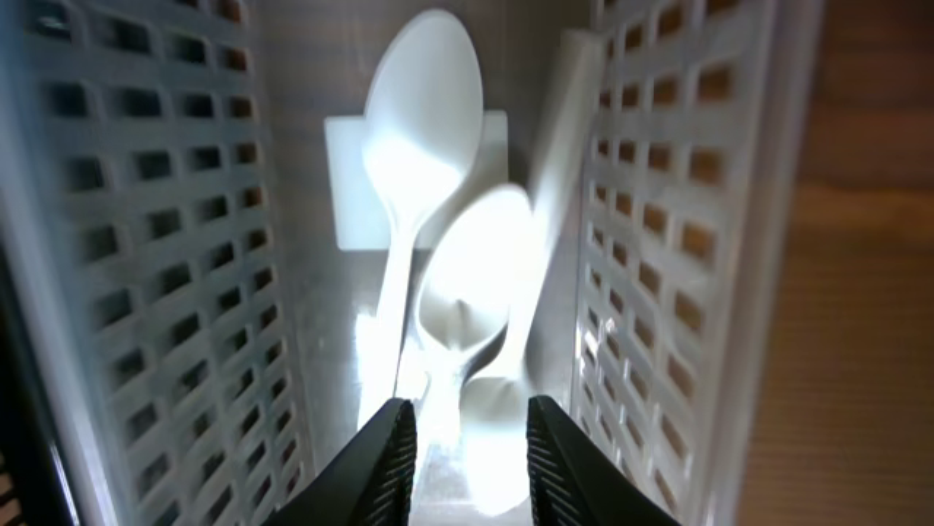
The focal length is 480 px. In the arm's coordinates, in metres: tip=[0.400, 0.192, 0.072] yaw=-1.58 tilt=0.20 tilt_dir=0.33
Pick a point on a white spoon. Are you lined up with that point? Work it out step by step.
White spoon: at (426, 89)
Where the gripper would land: (475, 323)
Error right in the picture: about -0.017 m
Error up in the picture: about 0.072 m
Picture right, in the arm's axes = (cos(yaw), sin(yaw)) = (cos(-1.58), sin(-1.58)) = (-0.009, -1.000)
Picture up, in the arm's axes = (-sin(yaw), cos(yaw)) = (1.000, -0.009)
Move = error right * picture right + error up * picture up = -0.017 * (-0.009, -1.000) + 0.072 * (1.000, -0.009) = (0.072, 0.016) m
Target = tip + move = (0.400, 0.192) + (0.072, 0.016) = (0.472, 0.208) m
Distance to move = sqrt(0.072^2 + 0.016^2) = 0.074 m
Lined up (within 0.02 m)? 0.074 >= 0.02, so no
